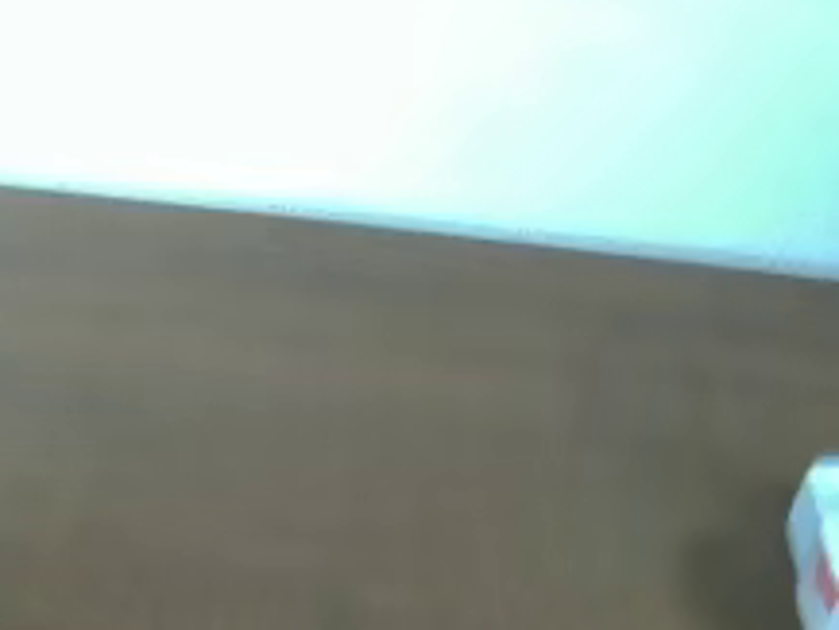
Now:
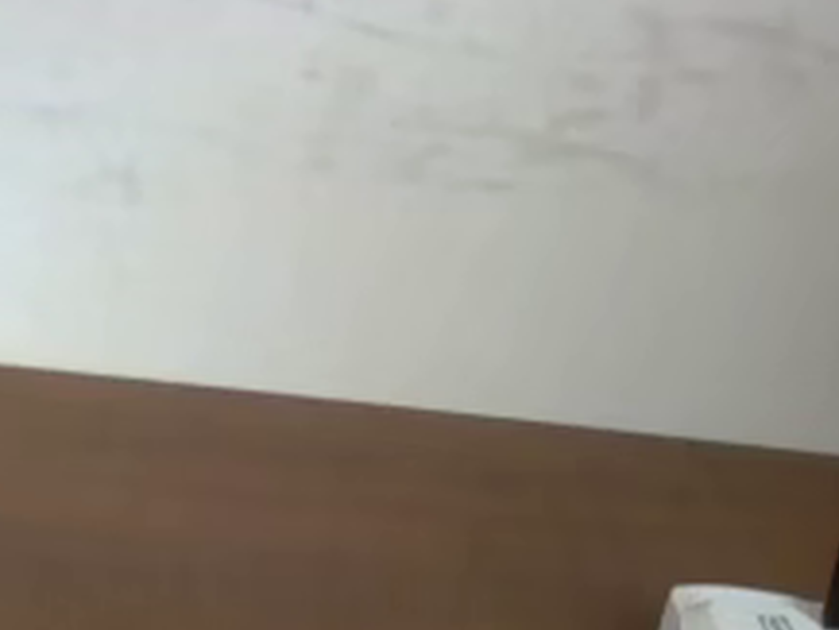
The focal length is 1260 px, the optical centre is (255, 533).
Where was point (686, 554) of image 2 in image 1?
[830, 414]
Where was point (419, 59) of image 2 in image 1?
out of view
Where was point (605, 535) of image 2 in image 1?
[735, 394]
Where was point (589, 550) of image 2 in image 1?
[717, 412]
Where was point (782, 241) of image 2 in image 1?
out of view
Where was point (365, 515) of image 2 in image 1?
[473, 370]
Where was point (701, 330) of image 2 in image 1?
out of view
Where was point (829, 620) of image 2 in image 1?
out of view
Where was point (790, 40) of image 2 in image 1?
out of view
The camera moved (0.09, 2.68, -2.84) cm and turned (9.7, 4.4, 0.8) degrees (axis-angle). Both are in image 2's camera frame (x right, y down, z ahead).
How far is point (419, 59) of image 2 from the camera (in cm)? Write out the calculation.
In image 1: out of view, so can't triangulate
Depth by eye ≈ 55.3 cm
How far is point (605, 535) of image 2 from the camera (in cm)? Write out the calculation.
In image 1: (735, 394)
Lens distortion: small
With the camera's turn undone = (735, 394) rotated by (-9.7, -4.4, -0.8) degrees = (625, 603)
Parallax in y = 603 − 535 = 68 px
Pixels from centre = 603 − 533 = 70 px
Depth = (focal length × move down − pixels from centre × move ahead) ÷ parallax = (1260 × 2.68 − 70 × (-2.84)) ÷ 68 = (3376.8 − (-198.8)) ÷ 68 = 3575.6 ÷ 68 = 52.6 cm
